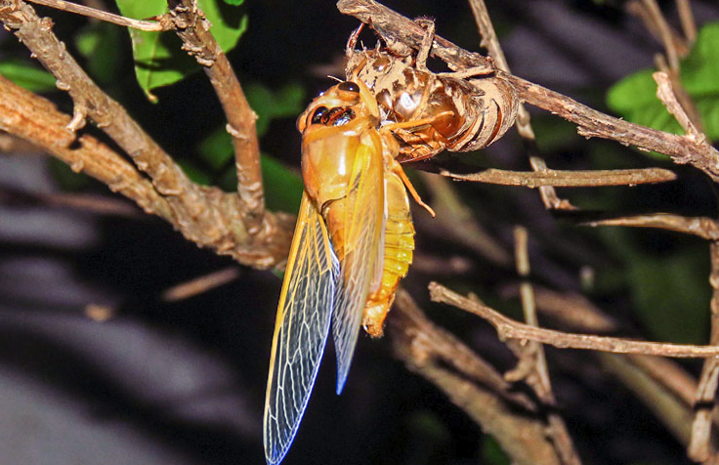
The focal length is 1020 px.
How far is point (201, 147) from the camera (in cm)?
17.3
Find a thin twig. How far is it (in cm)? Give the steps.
Position in the image: (567, 178)
Opposite edges: (442, 174), (676, 176)
Size in the image = sqrt((676 - 442)**2 + (176 - 174)**2) = 234 px
Real size ~ 2.9 cm
Depth = focal length * real size / size in the image = 1020 * 2.9 / 234 = 12.6 cm
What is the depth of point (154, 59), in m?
0.136
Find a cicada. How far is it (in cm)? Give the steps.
Position in the image: (337, 250)
Opposite edges: (278, 461), (369, 92)
Size in the image = sqrt((369 - 278)**2 + (461 - 92)**2) = 380 px
Real size ~ 5.0 cm
Depth = focal length * real size / size in the image = 1020 * 5.0 / 380 = 13.4 cm
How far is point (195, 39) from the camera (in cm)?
11.6
